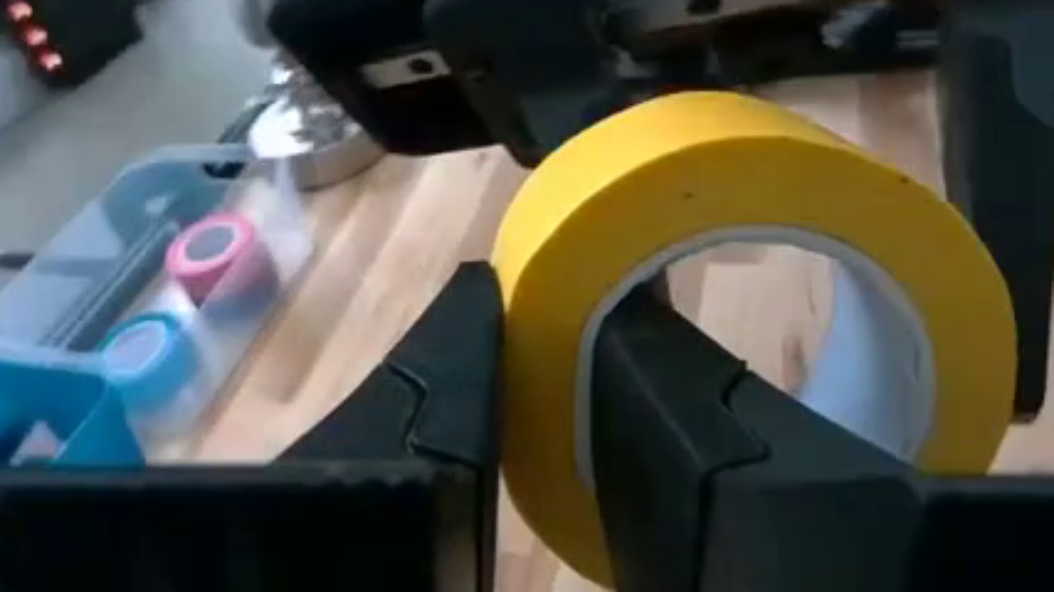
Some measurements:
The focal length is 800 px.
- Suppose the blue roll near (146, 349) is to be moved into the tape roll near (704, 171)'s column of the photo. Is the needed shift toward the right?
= yes
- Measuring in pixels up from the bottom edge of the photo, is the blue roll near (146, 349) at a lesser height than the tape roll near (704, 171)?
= yes
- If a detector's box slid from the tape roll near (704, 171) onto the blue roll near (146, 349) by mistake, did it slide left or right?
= left
